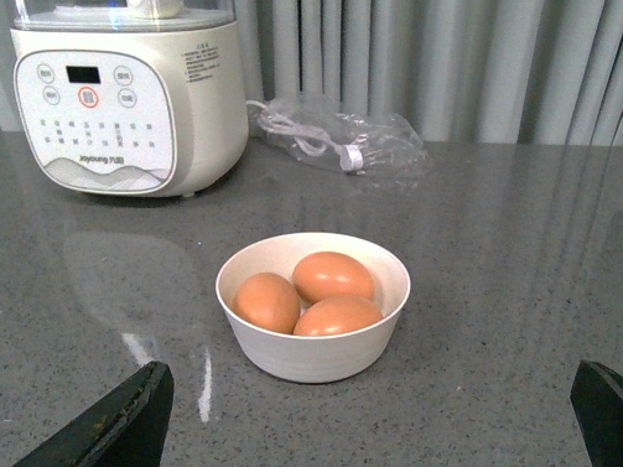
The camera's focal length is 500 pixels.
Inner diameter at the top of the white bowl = 4.3 in
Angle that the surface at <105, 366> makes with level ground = 0 deg
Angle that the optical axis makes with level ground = 27 deg
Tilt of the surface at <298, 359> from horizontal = 74 deg
